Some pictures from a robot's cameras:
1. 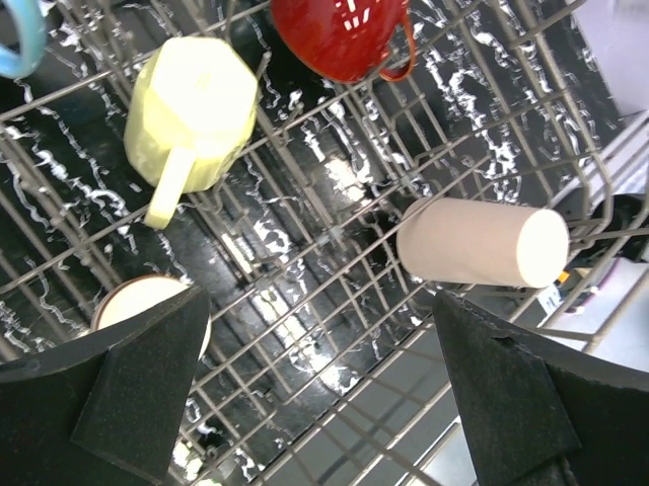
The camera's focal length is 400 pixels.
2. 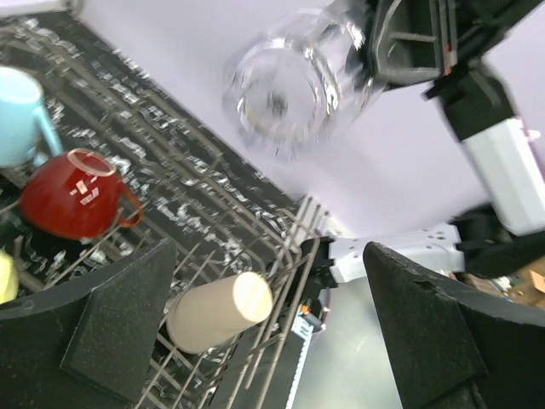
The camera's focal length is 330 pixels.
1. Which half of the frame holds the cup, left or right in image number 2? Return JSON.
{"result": "left"}
